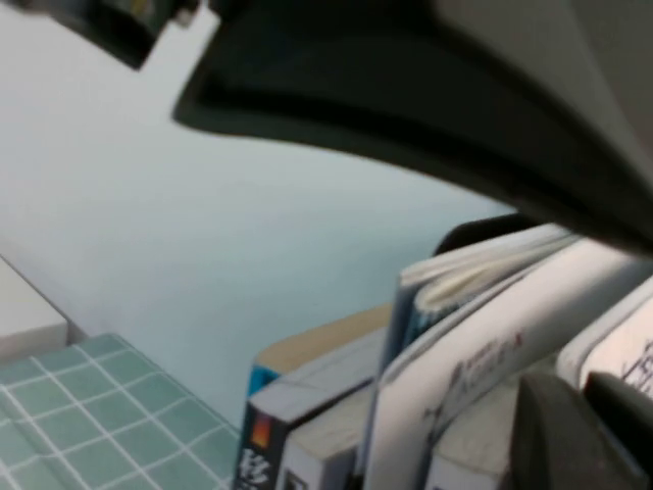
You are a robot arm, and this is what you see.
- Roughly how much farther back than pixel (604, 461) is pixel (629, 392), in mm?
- 21 millimetres
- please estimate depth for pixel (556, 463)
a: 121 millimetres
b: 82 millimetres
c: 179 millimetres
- b
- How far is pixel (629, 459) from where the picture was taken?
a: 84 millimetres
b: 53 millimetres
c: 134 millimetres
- a
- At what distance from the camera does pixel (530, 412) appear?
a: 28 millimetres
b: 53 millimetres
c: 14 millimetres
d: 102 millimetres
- d
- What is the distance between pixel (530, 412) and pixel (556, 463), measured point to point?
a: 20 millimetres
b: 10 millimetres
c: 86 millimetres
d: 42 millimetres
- a
